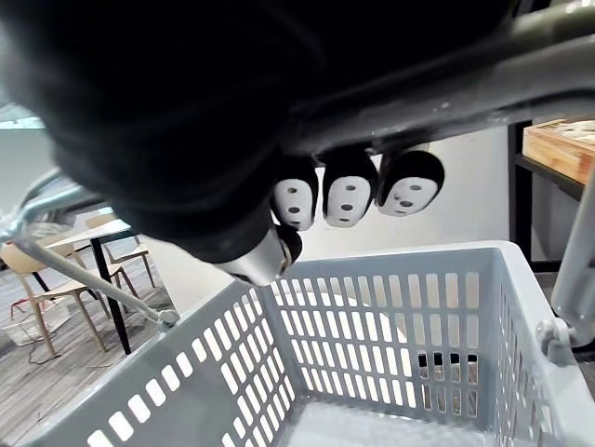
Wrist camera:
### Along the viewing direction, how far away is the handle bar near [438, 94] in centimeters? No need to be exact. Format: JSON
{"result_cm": 5}

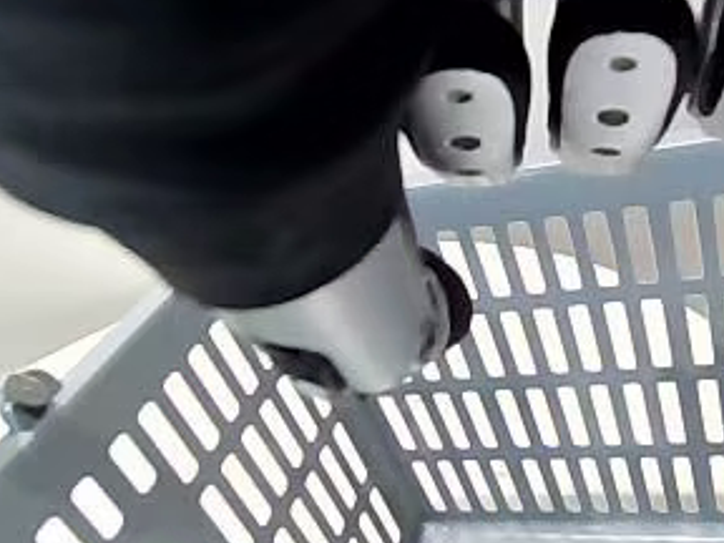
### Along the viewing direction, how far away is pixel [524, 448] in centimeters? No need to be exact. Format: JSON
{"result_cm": 35}

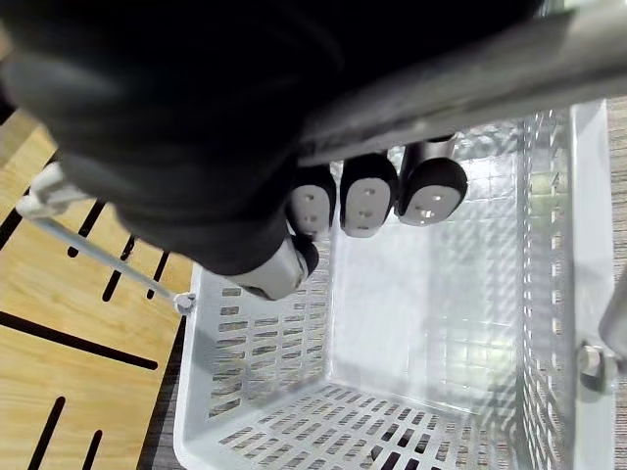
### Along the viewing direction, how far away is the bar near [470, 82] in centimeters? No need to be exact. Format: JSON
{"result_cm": 5}

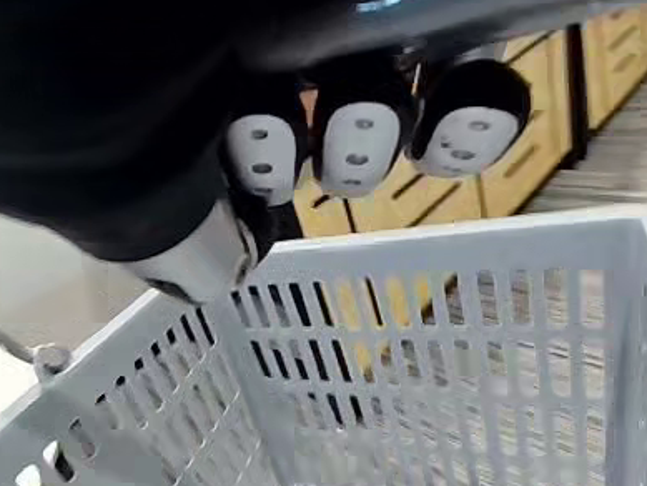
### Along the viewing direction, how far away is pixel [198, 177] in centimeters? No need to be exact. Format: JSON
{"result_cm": 7}

